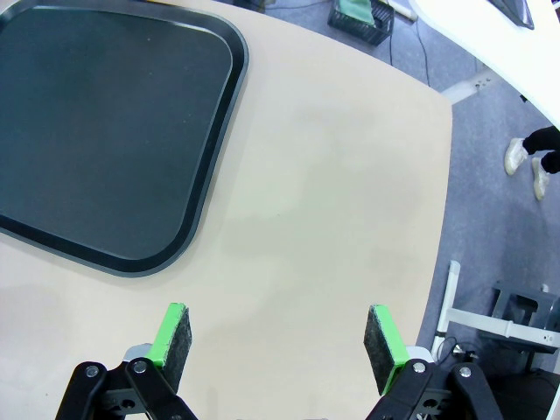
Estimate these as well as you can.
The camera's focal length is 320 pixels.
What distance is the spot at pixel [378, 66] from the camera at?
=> 0.340 m
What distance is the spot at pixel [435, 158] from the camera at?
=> 0.349 m
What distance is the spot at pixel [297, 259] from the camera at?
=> 0.297 m
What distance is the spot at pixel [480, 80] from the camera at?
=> 0.580 m
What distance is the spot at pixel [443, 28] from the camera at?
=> 0.386 m
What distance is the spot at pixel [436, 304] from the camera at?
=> 1.271 m
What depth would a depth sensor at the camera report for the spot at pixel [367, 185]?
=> 0.322 m
